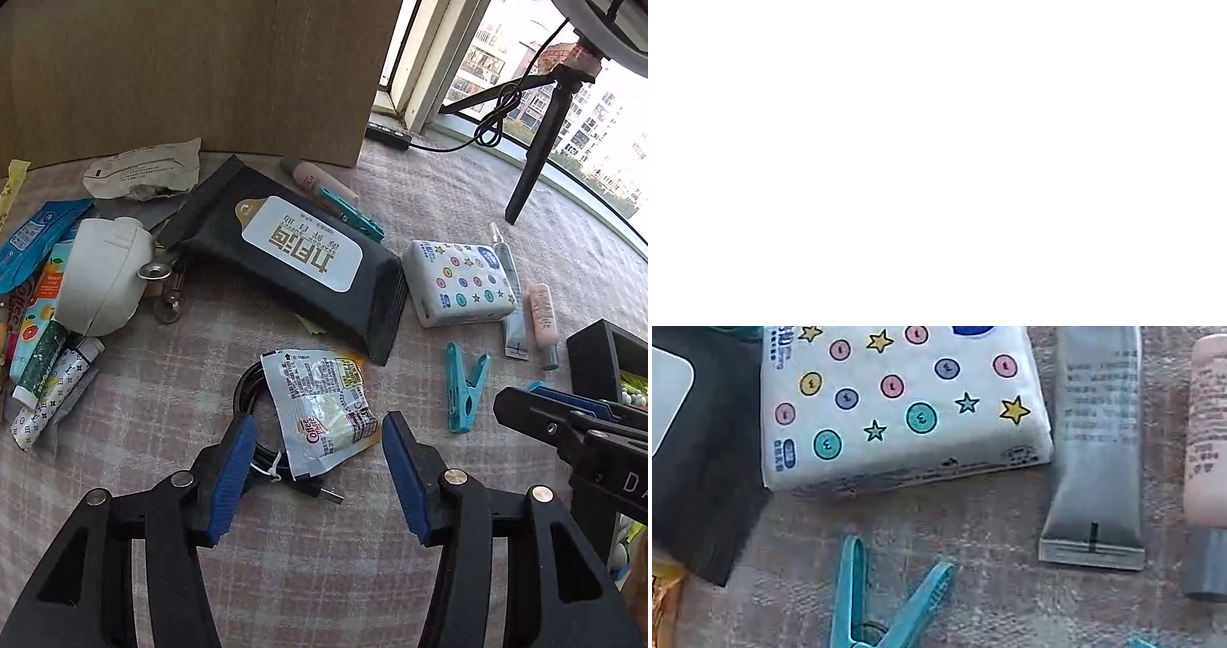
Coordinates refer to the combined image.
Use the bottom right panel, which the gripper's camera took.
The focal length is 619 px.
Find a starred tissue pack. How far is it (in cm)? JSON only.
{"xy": [903, 381], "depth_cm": 15.3}
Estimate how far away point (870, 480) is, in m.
0.164
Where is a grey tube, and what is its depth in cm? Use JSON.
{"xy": [1099, 411], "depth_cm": 15.8}
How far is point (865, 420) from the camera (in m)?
0.155
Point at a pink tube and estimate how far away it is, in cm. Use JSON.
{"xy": [1218, 451], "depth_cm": 13.7}
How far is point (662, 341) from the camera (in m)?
0.194
